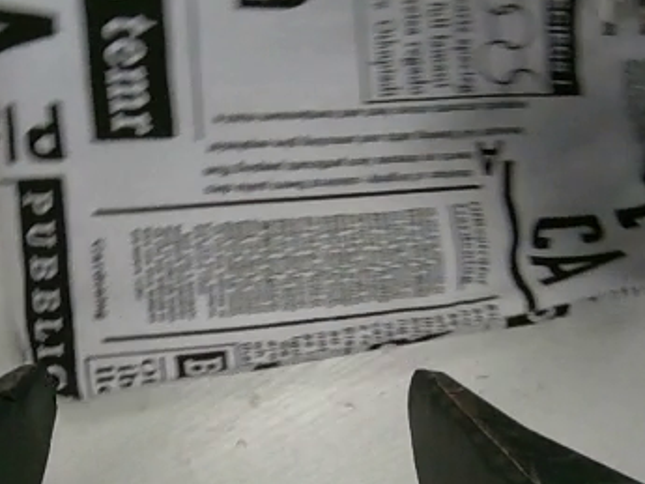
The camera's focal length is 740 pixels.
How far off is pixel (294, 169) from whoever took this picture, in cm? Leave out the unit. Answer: 31.2
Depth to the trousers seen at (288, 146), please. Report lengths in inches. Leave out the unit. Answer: 12.3
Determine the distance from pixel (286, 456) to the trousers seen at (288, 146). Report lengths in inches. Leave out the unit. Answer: 5.2
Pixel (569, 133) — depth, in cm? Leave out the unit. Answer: 35.0
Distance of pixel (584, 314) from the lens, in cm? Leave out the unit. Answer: 36.7
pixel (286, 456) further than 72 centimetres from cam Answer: No
